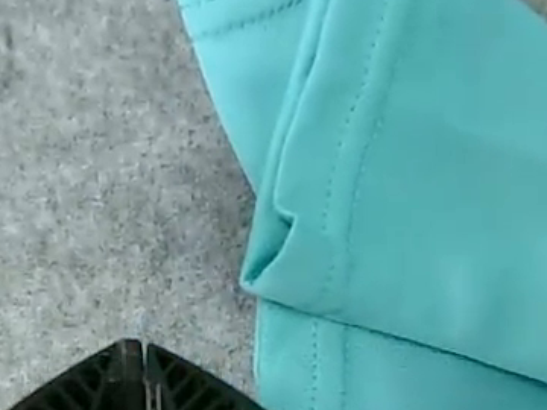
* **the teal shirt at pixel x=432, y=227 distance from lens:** 154 mm
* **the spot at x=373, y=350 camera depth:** 156 mm
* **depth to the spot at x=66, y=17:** 148 mm
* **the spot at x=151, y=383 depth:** 118 mm
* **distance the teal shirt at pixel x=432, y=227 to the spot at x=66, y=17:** 90 mm
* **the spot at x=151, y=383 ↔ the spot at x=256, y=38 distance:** 74 mm
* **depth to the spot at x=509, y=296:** 158 mm
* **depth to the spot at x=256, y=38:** 147 mm
